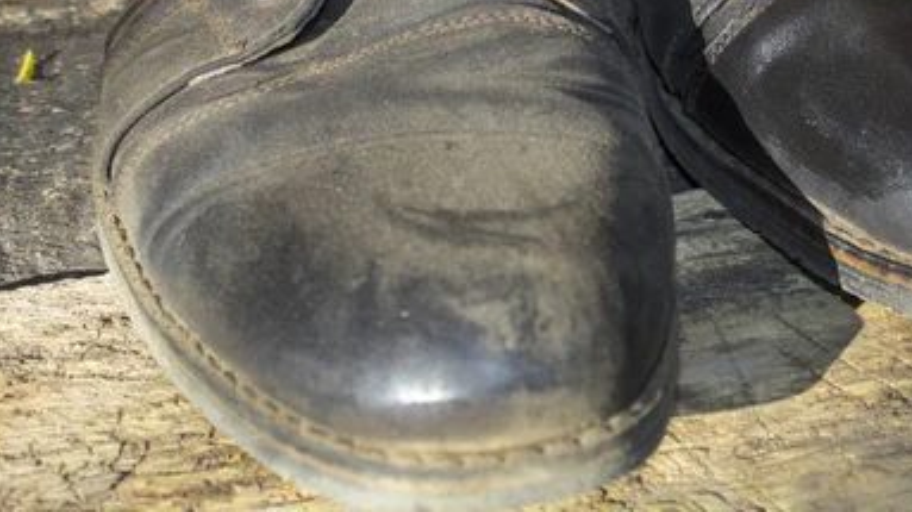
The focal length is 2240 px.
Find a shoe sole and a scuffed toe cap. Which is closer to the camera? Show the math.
Shoe sole: pixel (898, 270), depth ≈ 44.4 cm
Scuffed toe cap: pixel (413, 246), depth ≈ 39.5 cm
Depths: 39.5 < 44.4
Closer: scuffed toe cap
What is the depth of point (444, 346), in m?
0.385
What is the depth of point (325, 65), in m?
0.431
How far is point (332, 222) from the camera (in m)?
0.400
